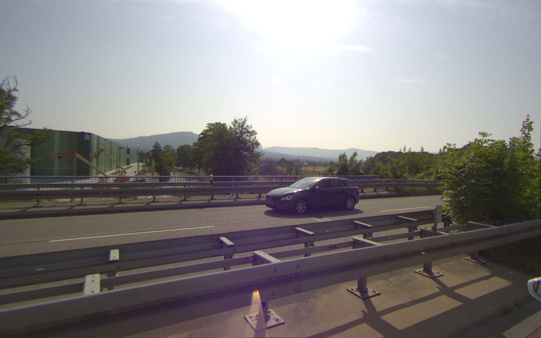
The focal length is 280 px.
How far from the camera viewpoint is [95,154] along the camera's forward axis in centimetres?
6500

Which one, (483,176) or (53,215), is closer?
(483,176)

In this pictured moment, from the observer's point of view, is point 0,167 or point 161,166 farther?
point 161,166

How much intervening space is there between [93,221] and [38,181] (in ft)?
14.8

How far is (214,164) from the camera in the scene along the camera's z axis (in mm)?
49394

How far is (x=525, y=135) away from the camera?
619 centimetres

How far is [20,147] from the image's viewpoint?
58.8 feet

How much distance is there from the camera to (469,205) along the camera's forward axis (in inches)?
207

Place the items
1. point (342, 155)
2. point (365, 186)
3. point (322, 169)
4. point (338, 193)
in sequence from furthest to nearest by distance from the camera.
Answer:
point (322, 169)
point (342, 155)
point (365, 186)
point (338, 193)

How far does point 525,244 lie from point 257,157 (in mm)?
46507

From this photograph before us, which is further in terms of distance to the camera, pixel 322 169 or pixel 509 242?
pixel 322 169

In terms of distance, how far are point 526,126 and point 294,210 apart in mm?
7623

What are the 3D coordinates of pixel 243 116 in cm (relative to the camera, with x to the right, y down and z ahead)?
(-498, -907, 4802)

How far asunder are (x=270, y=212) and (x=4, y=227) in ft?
26.7

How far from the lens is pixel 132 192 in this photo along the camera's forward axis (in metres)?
11.6

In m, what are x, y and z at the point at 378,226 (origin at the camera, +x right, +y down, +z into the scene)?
(1.92, 0.98, 5.04)

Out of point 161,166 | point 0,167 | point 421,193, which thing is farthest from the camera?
point 161,166

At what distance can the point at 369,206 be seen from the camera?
13.1 metres

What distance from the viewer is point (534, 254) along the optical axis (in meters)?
4.76

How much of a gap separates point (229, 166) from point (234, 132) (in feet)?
19.8

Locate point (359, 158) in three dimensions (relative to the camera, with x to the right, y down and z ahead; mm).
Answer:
(8942, -1264, 28389)

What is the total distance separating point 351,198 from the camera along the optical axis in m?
12.7

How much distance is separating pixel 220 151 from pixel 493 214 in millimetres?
49210
